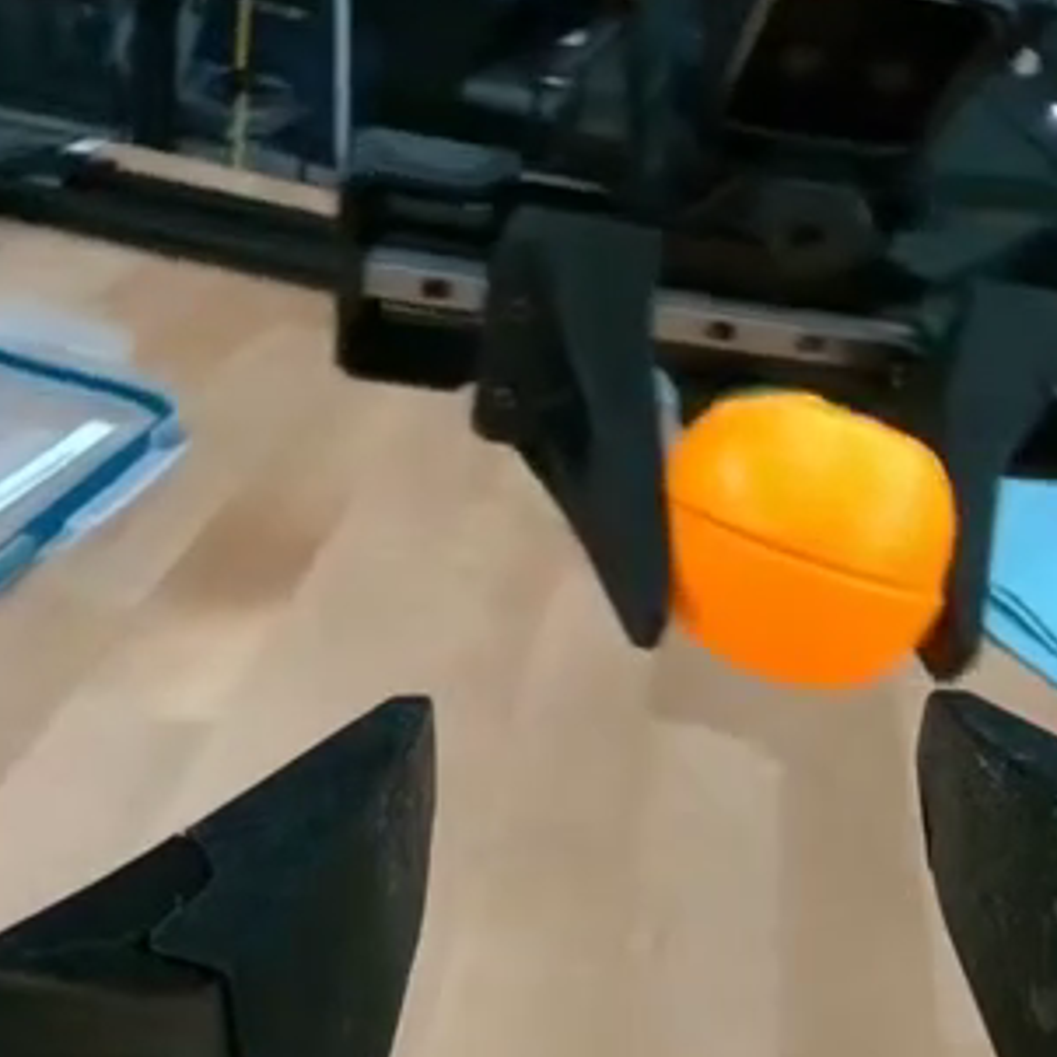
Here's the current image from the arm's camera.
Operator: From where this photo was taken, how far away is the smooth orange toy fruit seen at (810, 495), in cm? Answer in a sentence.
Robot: The depth of the smooth orange toy fruit seen at (810, 495) is 18.6 cm.
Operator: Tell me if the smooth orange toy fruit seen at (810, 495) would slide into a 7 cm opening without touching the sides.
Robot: Yes.
